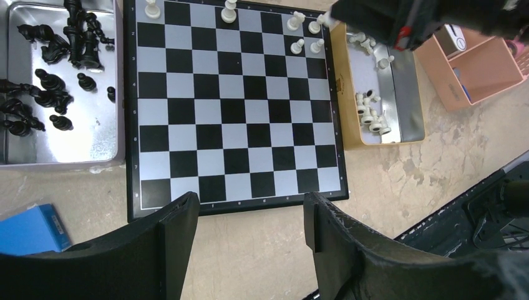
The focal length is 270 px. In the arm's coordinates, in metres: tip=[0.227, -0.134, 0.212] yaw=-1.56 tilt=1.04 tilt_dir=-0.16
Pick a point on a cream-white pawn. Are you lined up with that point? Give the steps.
Cream-white pawn: at (153, 12)
Going straight down, the gripper lands at: (218, 201)
Error right in the image ~ -0.090 m
Error up in the image ~ 0.225 m
Image right, in the arm's axes = (cos(yaw), sin(yaw)) = (cos(-1.56), sin(-1.56)) = (0.011, -1.000)
Image up, in the arm's axes = (-sin(yaw), cos(yaw)) = (1.000, 0.011)
Move = error right * image right + error up * image up = -0.090 * (0.011, -1.000) + 0.225 * (1.000, 0.011) = (0.224, 0.092) m
Target = tip + move = (0.227, -0.134) + (0.224, 0.092) = (0.451, -0.042) m
Distance to move = sqrt(0.224**2 + 0.092**2) = 0.242 m
Lined up (within 0.02 m)? 0.242 >= 0.02, so no
